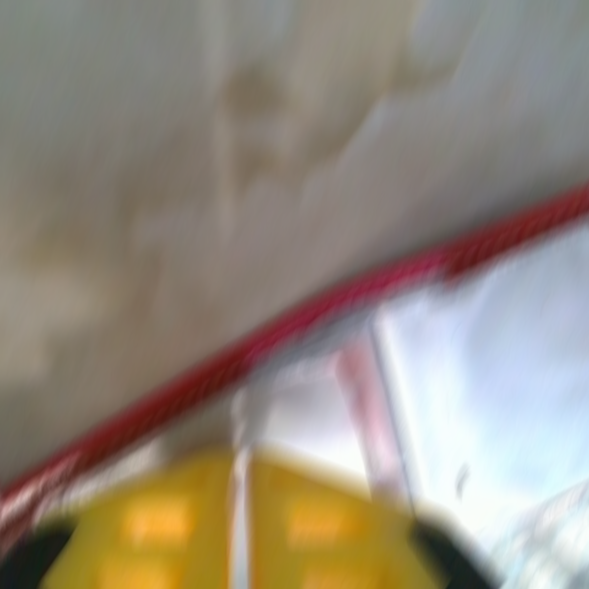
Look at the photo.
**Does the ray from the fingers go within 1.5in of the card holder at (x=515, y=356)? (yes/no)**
no

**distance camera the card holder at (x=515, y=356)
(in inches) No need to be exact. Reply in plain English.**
Maybe 5in.

